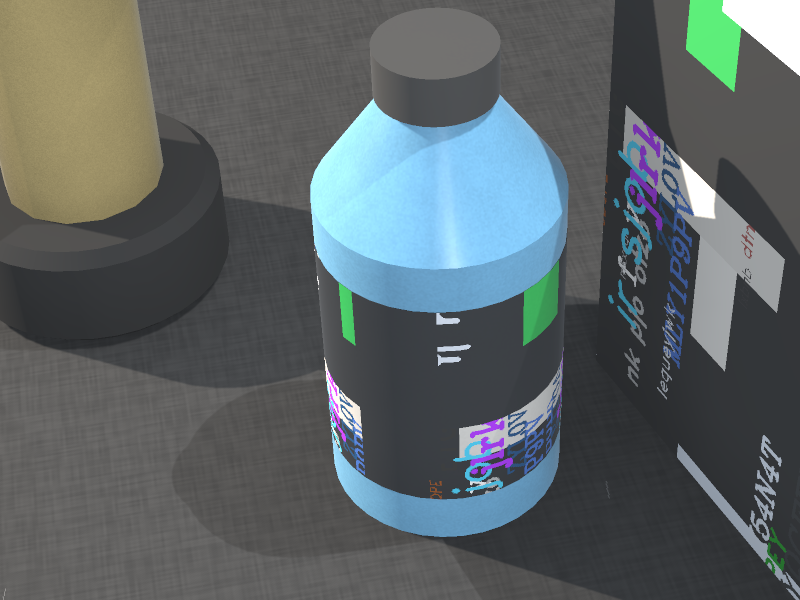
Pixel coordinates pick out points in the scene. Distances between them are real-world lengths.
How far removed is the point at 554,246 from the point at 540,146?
0.024m

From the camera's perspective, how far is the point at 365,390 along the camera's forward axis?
16.85 inches

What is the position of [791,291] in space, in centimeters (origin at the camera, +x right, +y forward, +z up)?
(8.9, 38.7, 0.2)

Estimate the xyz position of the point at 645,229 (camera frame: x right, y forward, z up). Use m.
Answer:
(0.064, 0.445, 0.018)

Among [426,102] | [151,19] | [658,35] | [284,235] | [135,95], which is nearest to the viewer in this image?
[426,102]

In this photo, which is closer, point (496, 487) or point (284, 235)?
point (496, 487)

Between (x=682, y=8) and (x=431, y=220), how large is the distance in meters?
0.076

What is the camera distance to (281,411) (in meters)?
0.492

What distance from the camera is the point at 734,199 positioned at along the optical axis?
1.305ft

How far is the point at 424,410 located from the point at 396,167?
2.61 inches

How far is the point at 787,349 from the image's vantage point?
0.397 m

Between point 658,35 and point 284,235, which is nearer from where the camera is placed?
point 658,35

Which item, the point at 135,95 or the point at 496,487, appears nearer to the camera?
the point at 496,487

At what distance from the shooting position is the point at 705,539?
0.450 metres

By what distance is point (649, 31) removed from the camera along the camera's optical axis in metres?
0.410

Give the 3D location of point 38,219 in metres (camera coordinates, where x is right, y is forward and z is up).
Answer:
(-0.108, 0.507, 0.024)

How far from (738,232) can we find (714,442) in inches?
2.79

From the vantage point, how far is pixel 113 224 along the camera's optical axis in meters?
0.504

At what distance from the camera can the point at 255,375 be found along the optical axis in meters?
0.504

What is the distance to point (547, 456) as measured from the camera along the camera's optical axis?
0.456 metres

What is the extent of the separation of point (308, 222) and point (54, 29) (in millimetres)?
125

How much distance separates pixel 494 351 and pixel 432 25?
3.15 inches

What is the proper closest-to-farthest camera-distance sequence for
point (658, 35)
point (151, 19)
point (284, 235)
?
point (658, 35), point (284, 235), point (151, 19)
